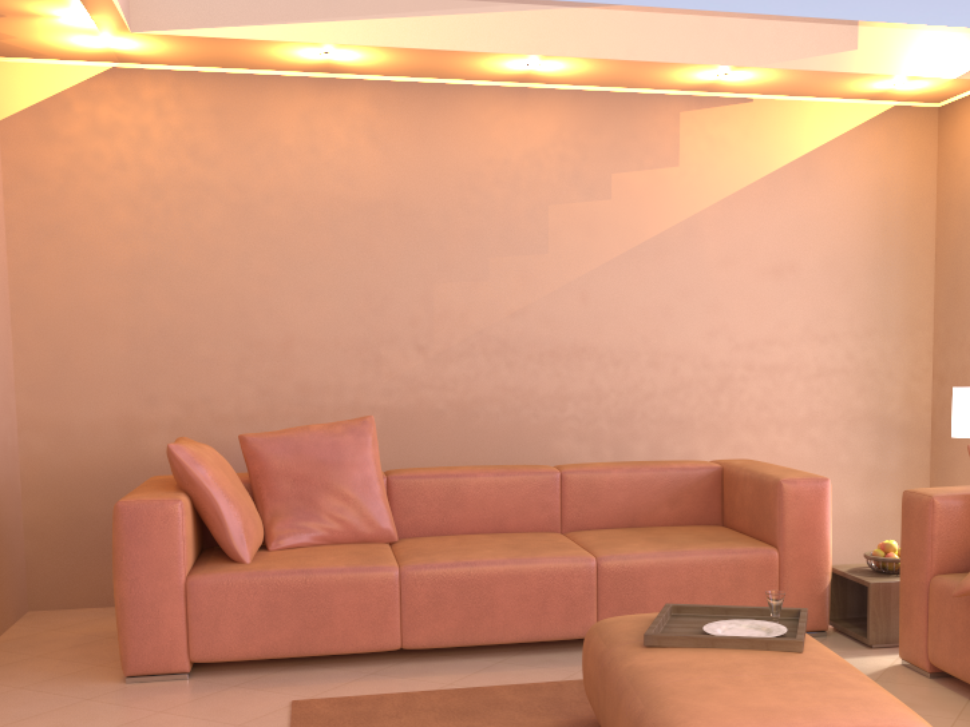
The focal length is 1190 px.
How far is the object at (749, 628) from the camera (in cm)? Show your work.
Edge pixels: (703, 626), (787, 629)
True size ≈ 24.1 cm
Size in pixels = √((787 − 703)² + (629 − 626)²) = 84 px
Depth = focal length × true size ÷ size in pixels = 1190 × 24.1 ÷ 84 = 341.4 cm
